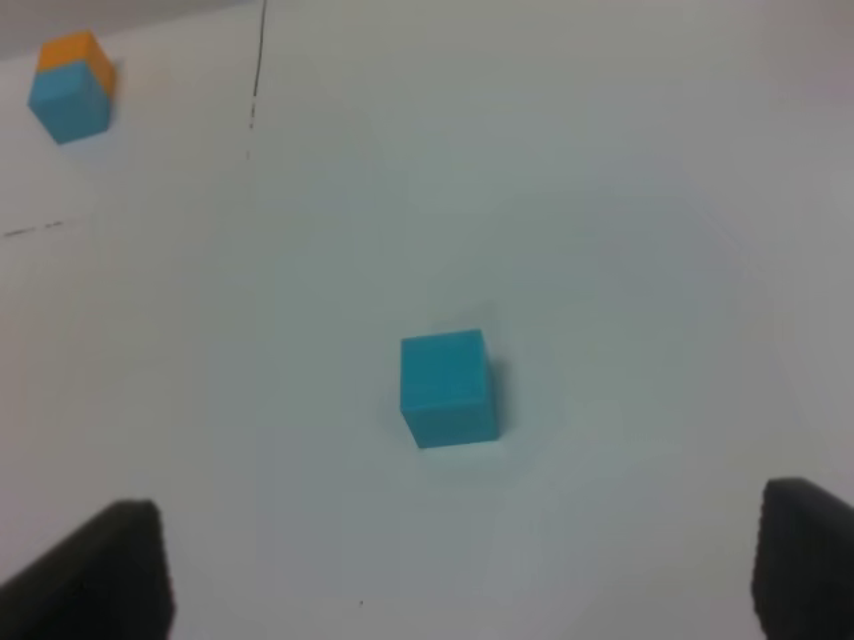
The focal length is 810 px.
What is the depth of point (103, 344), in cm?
47.6
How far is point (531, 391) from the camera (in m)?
0.410
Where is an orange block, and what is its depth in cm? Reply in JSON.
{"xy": [75, 47], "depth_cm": 60.9}
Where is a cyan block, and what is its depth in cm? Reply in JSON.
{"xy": [446, 380], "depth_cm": 37.4}
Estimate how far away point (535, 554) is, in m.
0.362
